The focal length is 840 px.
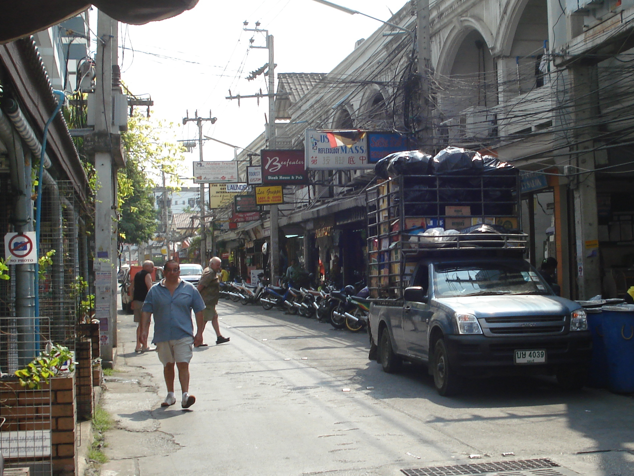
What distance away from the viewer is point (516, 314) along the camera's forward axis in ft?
32.6

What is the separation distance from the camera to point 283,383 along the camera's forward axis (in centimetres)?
1204

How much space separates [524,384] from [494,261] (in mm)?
1743

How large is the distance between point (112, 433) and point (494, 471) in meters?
4.18

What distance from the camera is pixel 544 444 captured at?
7514 millimetres

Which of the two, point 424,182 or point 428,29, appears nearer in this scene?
point 424,182

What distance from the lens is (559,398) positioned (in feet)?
33.0

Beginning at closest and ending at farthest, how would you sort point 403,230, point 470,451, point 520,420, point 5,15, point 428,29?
point 5,15 < point 470,451 < point 520,420 < point 403,230 < point 428,29

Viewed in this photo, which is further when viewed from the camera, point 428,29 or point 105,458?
point 428,29

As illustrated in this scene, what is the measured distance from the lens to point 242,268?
56.8 meters

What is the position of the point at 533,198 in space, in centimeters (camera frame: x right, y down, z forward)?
(534, -98, 2025)

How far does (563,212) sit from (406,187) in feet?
19.3

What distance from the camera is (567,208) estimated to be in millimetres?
17509

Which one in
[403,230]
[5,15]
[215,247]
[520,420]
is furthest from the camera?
[215,247]

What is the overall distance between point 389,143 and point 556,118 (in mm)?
7391

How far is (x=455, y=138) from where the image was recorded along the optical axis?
18.1 m

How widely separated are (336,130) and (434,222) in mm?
10692

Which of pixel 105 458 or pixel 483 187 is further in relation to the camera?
pixel 483 187

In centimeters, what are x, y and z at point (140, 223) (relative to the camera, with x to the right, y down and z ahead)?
(-961, -80, 4675)

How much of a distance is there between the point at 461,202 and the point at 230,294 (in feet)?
88.3

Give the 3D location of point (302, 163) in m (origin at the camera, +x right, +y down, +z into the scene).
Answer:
(-0.46, -2.51, 28.53)

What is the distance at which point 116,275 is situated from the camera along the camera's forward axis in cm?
1676

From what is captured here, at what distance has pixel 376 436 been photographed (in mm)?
8174
